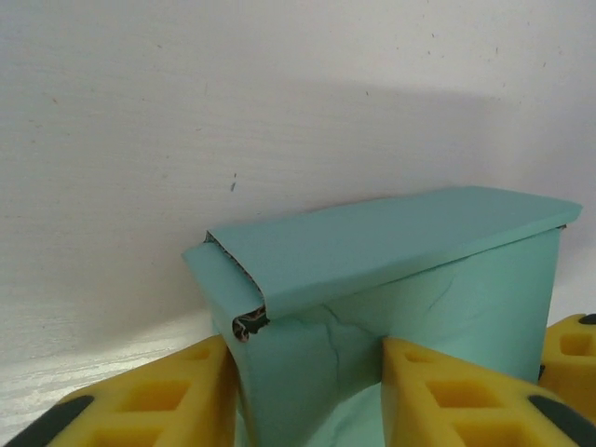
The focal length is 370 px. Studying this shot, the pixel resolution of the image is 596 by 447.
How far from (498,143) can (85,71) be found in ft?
0.464

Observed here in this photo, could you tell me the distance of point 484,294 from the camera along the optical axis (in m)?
0.098

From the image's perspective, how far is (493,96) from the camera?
5.32 inches

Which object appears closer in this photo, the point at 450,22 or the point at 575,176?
the point at 450,22

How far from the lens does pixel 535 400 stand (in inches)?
2.40

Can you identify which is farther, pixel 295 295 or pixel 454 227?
pixel 454 227

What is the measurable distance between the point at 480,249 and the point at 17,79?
0.360 ft

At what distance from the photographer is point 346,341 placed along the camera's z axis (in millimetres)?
79

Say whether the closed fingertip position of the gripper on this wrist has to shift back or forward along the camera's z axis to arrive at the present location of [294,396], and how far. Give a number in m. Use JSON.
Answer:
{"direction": "back", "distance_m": 0.018}

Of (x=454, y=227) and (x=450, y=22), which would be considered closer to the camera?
(x=454, y=227)

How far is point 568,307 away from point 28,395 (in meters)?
0.246

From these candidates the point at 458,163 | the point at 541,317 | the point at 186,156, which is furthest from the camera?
the point at 458,163

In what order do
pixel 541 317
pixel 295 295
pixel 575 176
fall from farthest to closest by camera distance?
pixel 575 176, pixel 541 317, pixel 295 295

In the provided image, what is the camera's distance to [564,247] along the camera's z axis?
0.185m

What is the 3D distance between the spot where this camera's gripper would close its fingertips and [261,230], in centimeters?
3.4

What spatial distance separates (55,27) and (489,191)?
0.128m

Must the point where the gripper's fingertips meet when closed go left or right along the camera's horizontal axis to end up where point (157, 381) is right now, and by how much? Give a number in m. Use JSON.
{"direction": "left", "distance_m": 0.029}

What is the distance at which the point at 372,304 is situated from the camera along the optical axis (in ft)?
0.262

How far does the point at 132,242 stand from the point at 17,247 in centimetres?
2.4

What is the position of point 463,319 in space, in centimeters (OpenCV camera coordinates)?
(4.4, 2.5, 9.6)

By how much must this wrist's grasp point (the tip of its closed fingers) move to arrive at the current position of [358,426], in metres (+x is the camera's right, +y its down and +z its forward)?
(0.013, 0.015, -0.006)

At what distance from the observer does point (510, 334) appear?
0.107 m

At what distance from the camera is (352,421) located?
86 millimetres

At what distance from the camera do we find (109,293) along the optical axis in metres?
0.092

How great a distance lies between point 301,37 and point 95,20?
0.162 ft

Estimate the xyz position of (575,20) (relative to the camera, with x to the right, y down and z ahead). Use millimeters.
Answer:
(112, -81, 145)

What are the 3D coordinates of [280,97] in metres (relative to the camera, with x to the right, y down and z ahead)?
(-0.004, -0.034, 0.099)
